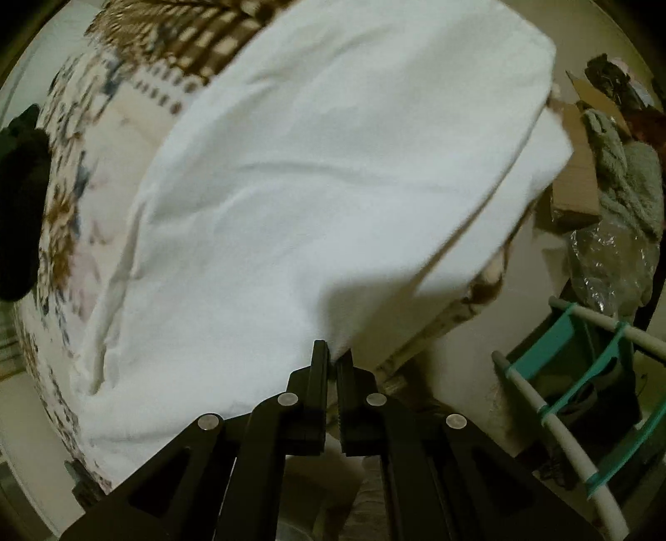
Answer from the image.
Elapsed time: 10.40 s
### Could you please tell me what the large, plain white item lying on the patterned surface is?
It is a piece of white cloth.

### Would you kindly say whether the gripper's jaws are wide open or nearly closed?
Nearly closed

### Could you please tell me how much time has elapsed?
10.40 s

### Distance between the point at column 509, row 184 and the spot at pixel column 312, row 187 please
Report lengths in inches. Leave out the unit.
4.0

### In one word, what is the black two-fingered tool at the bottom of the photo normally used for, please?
Gripping

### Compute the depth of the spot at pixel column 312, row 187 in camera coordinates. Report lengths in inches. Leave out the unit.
4.9

